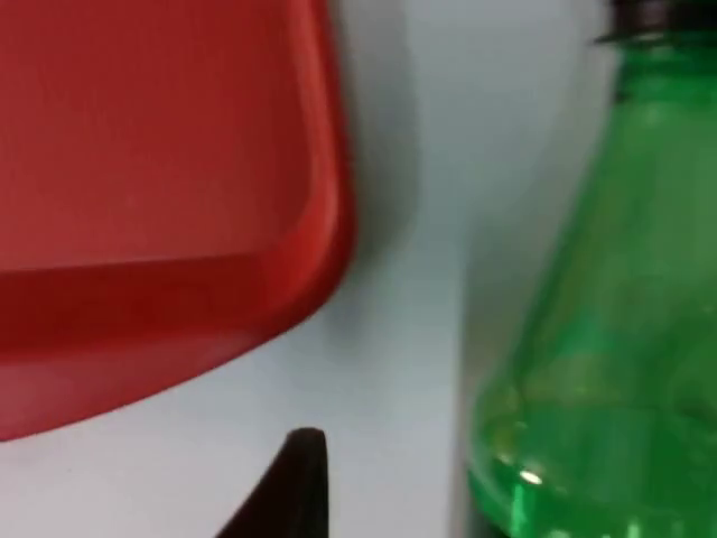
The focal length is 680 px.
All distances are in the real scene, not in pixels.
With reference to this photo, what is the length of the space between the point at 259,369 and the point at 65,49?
0.08m

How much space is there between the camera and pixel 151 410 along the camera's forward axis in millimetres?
170

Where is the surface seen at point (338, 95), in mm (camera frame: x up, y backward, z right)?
(37, -133, -4)

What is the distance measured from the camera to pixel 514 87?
133mm

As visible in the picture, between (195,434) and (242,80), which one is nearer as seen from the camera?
(242,80)

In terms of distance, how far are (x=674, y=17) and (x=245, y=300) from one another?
9.2cm

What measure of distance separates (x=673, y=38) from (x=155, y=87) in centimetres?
10.1

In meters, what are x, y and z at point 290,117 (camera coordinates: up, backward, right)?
(0.035, -0.140, -0.014)

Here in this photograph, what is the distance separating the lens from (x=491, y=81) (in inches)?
5.26

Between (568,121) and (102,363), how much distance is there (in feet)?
0.34

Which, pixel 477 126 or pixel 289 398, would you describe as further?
pixel 289 398

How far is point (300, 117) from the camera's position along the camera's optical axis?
0.14 m

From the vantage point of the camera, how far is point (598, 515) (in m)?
0.09

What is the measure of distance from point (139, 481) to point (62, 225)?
2.66 inches

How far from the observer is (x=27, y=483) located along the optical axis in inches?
7.30

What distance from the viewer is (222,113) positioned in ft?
0.47

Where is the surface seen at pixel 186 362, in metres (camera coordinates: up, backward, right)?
(-0.015, -0.141, -0.035)

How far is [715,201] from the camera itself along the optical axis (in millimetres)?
95

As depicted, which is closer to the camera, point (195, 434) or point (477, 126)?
point (477, 126)

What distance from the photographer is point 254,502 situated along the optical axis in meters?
0.09

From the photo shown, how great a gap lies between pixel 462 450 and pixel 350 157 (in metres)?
0.07

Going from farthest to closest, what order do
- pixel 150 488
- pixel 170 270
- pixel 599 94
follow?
pixel 150 488, pixel 170 270, pixel 599 94

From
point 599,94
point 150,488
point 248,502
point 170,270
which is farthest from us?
point 150,488
